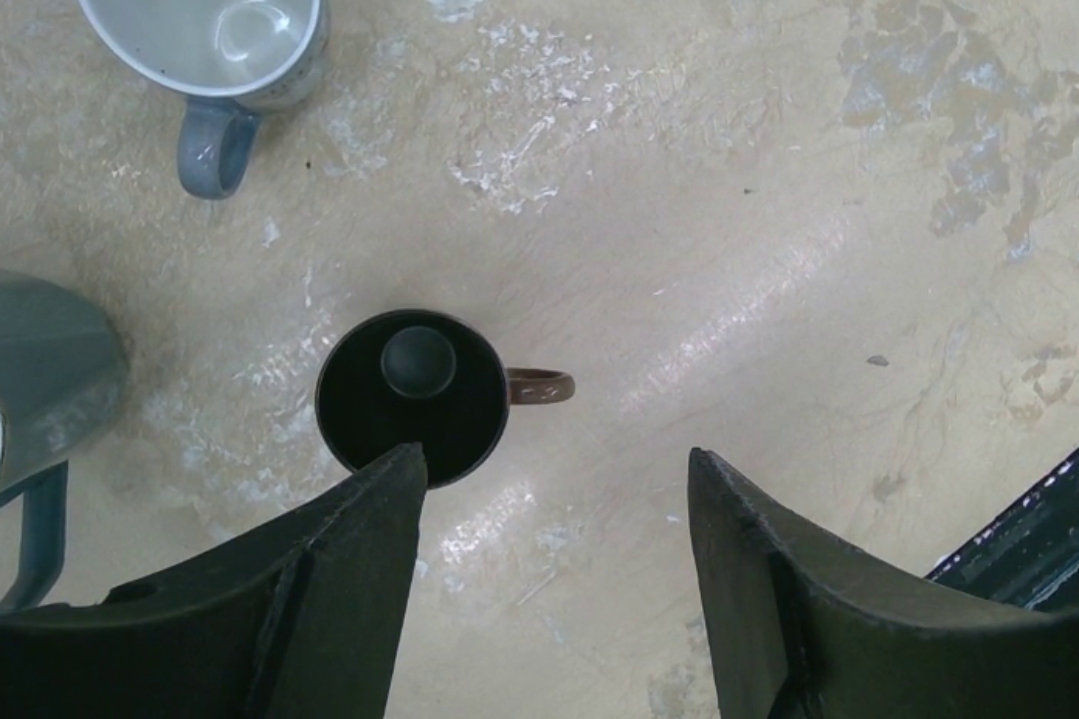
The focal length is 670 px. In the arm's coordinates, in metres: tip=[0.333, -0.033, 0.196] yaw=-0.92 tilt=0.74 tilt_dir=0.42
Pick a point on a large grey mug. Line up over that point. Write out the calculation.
Large grey mug: at (22, 346)
Going straight down, the gripper lands at: (513, 386)
Gap right in the image ≈ -0.152 m
Gap up in the image ≈ 0.018 m
Image right, in the arm's axes = (cos(yaw), sin(yaw)) = (cos(-0.92), sin(-0.92)) = (0.606, -0.796)
Image up, in the arm's axes = (-sin(yaw), cos(yaw)) = (0.796, 0.606)
Move = gap right * image right + gap up * image up = -0.152 * (0.606, -0.796) + 0.018 * (0.796, 0.606) = (-0.078, 0.132) m
New position = tip + move = (0.333, -0.033) + (-0.078, 0.132) = (0.255, 0.099) m
Length of the move = sqrt((-0.078)^2 + 0.132^2) = 0.153 m
Lined up before moving (within 0.02 m)? 0.153 >= 0.02, so no
